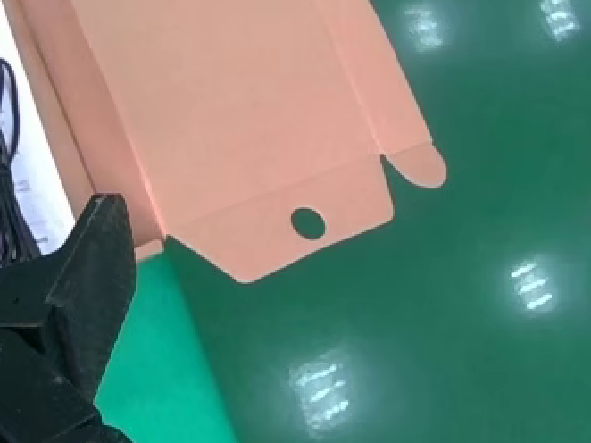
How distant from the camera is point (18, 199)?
0.448 m

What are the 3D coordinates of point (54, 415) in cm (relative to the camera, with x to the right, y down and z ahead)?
(-2.7, 2.2, 9.1)

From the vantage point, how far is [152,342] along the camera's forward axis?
0.468m

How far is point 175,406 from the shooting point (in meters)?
0.466

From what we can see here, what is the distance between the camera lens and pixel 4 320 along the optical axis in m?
0.110

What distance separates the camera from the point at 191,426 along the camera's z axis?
468mm

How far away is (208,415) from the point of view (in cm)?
47.6

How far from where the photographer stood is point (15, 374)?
0.098 metres

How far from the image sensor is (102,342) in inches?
5.08

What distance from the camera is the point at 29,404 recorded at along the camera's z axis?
93mm
